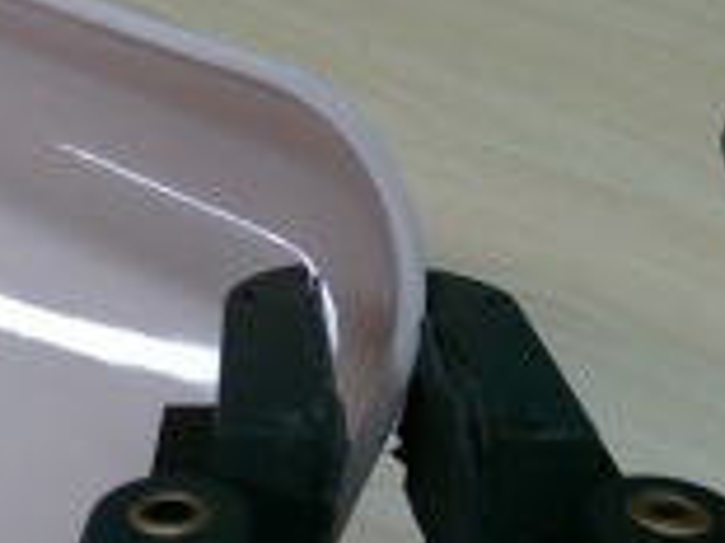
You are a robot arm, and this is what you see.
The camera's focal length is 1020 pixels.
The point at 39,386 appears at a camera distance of 15cm.
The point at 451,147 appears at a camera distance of 33cm.
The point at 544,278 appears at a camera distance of 30cm.
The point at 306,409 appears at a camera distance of 8cm.
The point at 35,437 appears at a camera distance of 14cm.
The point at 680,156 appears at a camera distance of 32cm.
